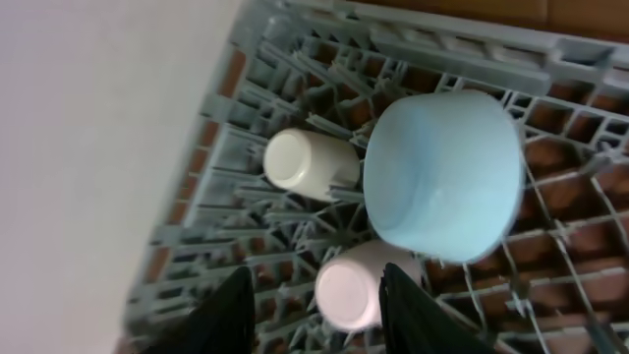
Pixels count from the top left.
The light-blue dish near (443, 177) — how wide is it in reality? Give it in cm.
Approx. 9.9 cm.

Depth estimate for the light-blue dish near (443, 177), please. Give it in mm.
Approx. 174 mm.

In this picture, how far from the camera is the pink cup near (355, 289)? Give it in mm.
Approx. 242 mm.

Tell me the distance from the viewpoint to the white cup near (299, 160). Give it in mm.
Approx. 292 mm.

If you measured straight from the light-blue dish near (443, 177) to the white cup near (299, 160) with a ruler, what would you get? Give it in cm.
Approx. 14.5 cm.

